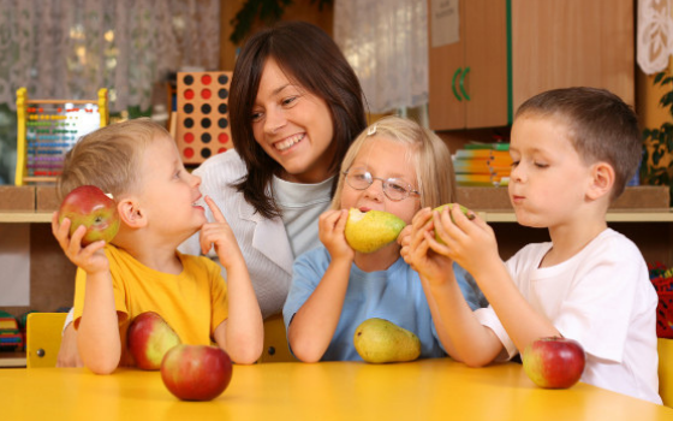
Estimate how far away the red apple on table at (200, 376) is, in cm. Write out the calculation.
Opposite edges: (160, 372), (232, 372)
Physical size: about 8.5 cm
Size in pixels = 232 - 160 = 72 px
Focal length: about 800 px
Depth = focal length * physical size / size in pixels = 800 * 8.5 / 72 = 94.4 cm
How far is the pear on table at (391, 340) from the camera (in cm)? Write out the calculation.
Opposite edges: (353, 340), (420, 341)
Physical size: about 10.9 cm
Size in pixels = sqrt((420 - 353)^2 + (341 - 340)^2) = 67 px
Depth = focal length * physical size / size in pixels = 800 * 10.9 / 67 = 130.1 cm
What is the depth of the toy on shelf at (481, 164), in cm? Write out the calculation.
Opposite edges: (452, 162), (512, 162)
Physical size: about 22.4 cm
Size in pixels = 512 - 452 = 60 px
Depth = focal length * physical size / size in pixels = 800 * 22.4 / 60 = 298.7 cm
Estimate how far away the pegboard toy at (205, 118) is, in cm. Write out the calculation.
Opposite edges: (201, 71), (201, 163)
Physical size: about 34.8 cm
Size in pixels = 163 - 71 = 92 px
Depth = focal length * physical size / size in pixels = 800 * 34.8 / 92 = 302.6 cm
